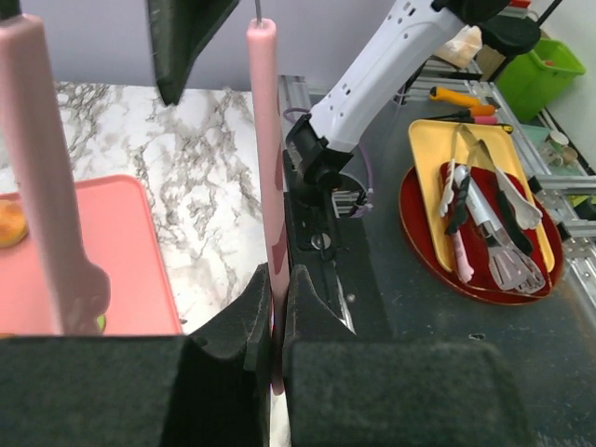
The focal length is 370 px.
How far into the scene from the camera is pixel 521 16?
1585mm

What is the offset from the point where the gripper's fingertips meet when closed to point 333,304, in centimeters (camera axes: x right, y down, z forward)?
(5.3, 9.0, 36.9)

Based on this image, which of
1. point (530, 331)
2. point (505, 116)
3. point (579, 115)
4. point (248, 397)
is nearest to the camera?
point (248, 397)

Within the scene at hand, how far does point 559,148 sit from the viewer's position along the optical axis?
2154mm

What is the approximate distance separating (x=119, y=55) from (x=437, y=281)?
670 millimetres

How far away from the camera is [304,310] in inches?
3.79

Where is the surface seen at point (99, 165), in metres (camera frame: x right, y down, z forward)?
(-0.313, -0.097, 0.562)

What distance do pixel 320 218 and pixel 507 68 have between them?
2200mm

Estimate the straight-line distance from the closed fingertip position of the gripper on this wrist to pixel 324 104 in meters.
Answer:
0.36

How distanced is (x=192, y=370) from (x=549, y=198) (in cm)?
84.8

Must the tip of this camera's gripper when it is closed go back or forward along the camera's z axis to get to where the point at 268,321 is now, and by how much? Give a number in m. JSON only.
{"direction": "back", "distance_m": 0.053}

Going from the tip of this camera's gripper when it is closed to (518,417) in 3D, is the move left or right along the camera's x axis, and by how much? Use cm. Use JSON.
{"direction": "right", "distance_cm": 2.5}

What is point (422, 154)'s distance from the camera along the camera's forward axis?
66.0 centimetres

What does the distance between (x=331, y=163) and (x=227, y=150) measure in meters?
0.22

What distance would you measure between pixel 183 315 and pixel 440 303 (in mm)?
371

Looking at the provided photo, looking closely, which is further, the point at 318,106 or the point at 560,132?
the point at 560,132

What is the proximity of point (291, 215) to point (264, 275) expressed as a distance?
1.479 ft

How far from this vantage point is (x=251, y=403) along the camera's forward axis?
0.07 metres

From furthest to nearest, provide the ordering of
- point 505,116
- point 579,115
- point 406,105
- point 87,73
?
1. point 579,115
2. point 505,116
3. point 406,105
4. point 87,73

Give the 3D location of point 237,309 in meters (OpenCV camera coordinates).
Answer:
(-0.017, 0.022, 0.097)

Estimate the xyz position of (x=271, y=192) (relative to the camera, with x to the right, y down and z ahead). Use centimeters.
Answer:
(-0.8, -0.9, 9.6)

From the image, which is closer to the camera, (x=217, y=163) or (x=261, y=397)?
(x=261, y=397)

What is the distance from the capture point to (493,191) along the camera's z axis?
63.1 centimetres

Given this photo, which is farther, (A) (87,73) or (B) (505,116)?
(B) (505,116)

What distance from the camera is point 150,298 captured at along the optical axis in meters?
0.47

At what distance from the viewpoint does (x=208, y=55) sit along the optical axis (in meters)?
0.69

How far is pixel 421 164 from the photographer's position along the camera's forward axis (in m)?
0.65
